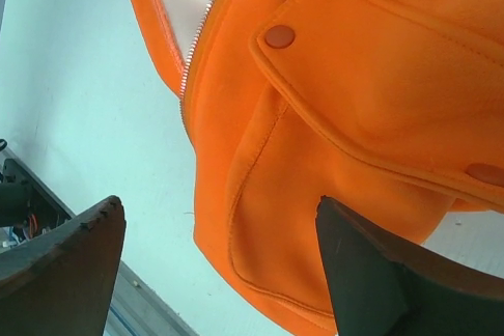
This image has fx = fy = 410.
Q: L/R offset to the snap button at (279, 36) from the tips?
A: Right: 1.2 in
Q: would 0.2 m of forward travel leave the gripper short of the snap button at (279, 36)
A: Nope
